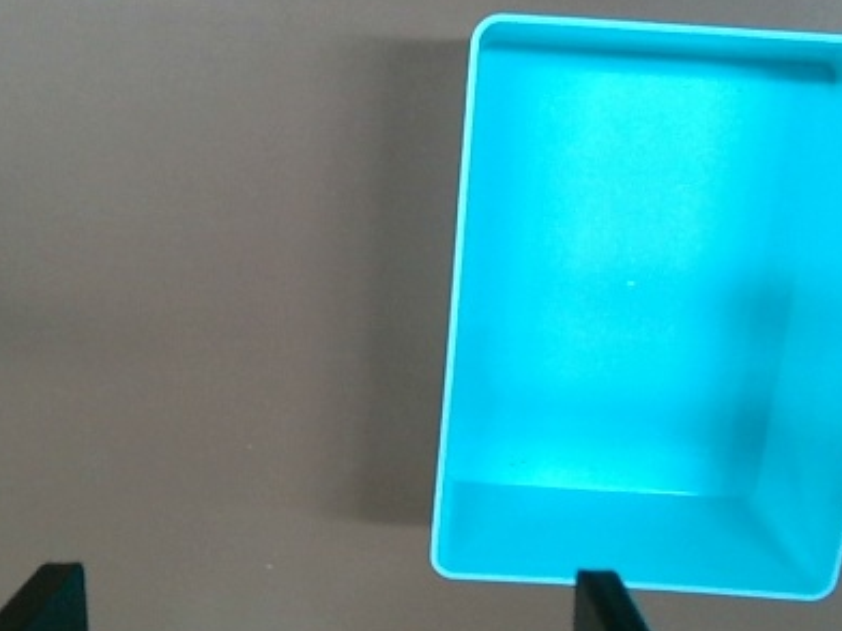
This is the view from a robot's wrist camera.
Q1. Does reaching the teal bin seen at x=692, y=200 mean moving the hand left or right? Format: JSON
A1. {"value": "right"}

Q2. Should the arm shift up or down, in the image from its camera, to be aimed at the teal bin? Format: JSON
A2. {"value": "up"}

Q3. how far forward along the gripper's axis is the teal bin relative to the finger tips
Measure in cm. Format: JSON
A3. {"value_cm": 37.4}

